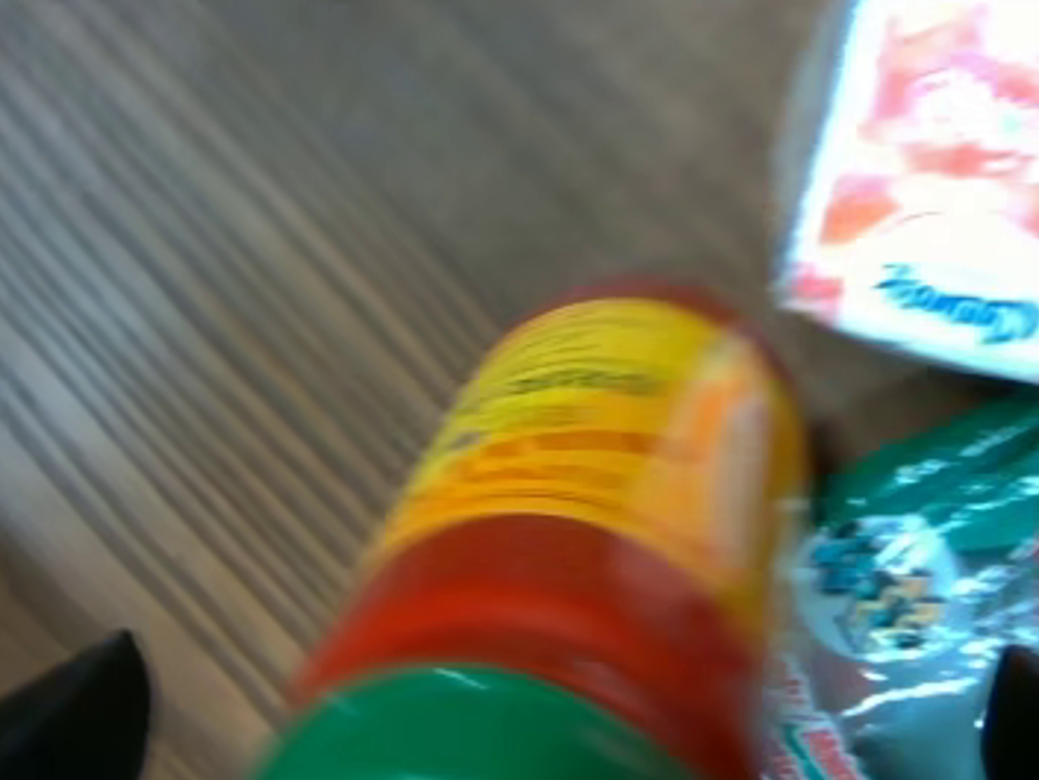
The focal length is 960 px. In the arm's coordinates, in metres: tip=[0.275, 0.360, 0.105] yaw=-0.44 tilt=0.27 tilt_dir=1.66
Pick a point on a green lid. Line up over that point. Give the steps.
Green lid: pixel (451, 772)
Going straight down, the gripper lands at: (640, 397)
Offset right in the image ~ -0.002 m
Offset up in the image ~ 0.014 m (measured in the arm's xy plane; from this camera angle, the point appears below the landing spot)
Image right, in the arm's axes = (cos(yaw), sin(yaw)) = (cos(-0.44), sin(-0.44)) = (0.905, -0.426)
Image up, in the arm's axes = (-sin(yaw), cos(yaw)) = (0.426, 0.905)
Move = offset right * image right + offset up * image up = -0.002 * (0.905, -0.426) + 0.014 * (0.426, 0.905) = (0.004, 0.014) m
Goal = tip + move = (0.275, 0.360) + (0.004, 0.014) = (0.279, 0.374) m
Length of the move = sqrt(0.004**2 + 0.014**2) = 0.015 m
Lined up before moving (within 0.02 m)? 0.015 < 0.02, so yes
